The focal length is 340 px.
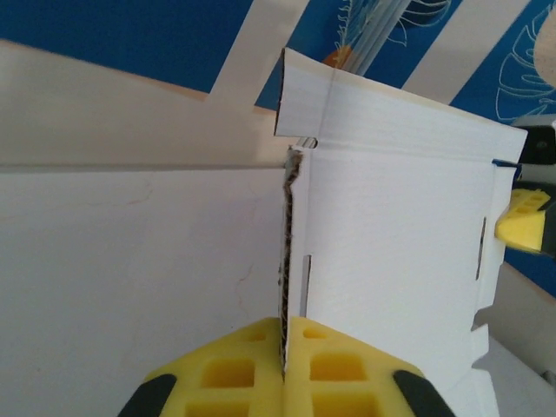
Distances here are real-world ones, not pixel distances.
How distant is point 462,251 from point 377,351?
200 mm

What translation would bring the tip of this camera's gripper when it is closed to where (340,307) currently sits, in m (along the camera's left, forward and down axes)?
(-0.025, 0.054, 0.008)

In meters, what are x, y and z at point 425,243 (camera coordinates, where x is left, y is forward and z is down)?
(-0.085, 0.198, 0.021)

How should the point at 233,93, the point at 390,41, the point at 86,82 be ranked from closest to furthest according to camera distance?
the point at 86,82
the point at 233,93
the point at 390,41

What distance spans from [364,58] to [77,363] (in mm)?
819

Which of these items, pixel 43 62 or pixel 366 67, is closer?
pixel 43 62

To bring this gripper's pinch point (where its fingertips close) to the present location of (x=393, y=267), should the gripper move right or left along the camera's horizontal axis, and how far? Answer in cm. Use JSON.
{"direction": "right", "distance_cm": 5.8}

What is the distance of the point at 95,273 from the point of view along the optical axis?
0.320 metres

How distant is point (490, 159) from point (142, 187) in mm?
414

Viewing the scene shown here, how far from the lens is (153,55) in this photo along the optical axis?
1.446ft

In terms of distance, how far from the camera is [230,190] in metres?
0.611

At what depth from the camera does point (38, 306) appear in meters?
0.268

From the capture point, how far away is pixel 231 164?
0.733 metres

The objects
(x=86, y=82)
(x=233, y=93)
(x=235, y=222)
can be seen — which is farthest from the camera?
(x=233, y=93)

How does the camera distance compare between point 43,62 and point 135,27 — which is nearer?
point 43,62

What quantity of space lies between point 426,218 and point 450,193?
3.1 cm

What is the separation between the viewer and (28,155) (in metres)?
0.402

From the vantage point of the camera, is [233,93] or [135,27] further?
[233,93]

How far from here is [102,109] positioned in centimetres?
43.5

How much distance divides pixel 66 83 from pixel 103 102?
0.051m

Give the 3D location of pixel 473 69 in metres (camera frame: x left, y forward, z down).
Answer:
(-0.413, 0.718, -0.295)

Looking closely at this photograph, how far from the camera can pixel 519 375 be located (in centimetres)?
60.8

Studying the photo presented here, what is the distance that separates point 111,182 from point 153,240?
0.370ft

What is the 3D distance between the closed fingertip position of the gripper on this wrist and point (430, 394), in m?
0.045

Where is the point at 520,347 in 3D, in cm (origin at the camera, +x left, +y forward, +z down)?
(-51.7, 72.1, 29.9)

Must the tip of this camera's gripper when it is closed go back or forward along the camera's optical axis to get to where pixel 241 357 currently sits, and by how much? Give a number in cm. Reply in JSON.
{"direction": "back", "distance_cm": 2.3}

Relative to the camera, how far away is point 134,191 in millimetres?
458
